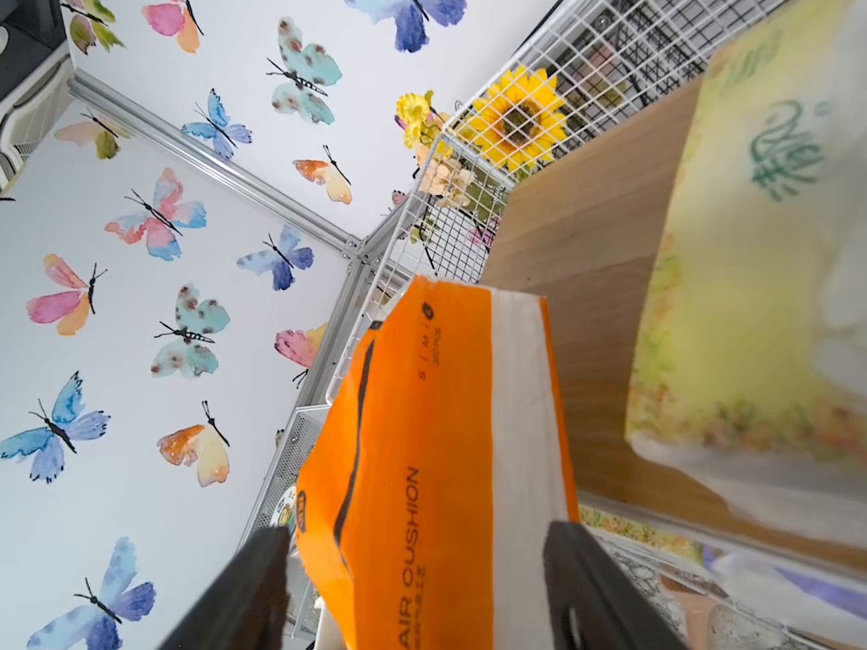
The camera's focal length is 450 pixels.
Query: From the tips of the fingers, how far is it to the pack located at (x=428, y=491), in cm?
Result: 2.4 centimetres
